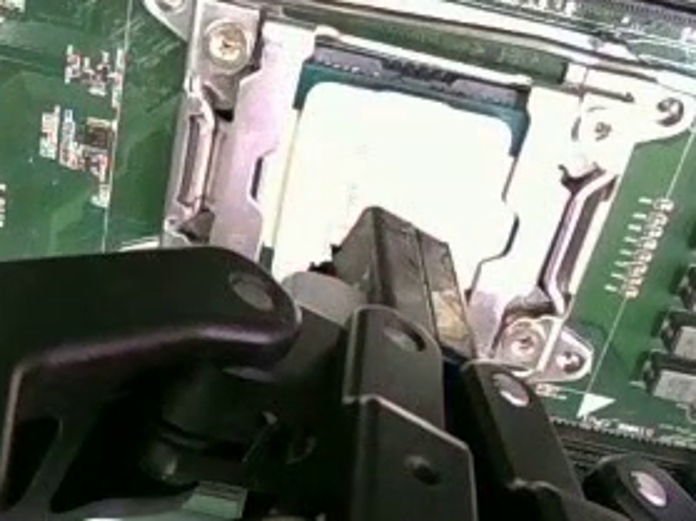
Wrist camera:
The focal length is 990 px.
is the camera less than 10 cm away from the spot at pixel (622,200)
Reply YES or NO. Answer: NO
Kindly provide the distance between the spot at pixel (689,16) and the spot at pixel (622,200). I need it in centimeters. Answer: 3.6 cm
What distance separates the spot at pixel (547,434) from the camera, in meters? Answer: 0.117 m
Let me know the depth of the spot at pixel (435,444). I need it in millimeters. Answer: 96 mm
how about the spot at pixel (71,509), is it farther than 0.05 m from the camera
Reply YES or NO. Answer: YES
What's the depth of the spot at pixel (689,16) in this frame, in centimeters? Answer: 17.8 cm
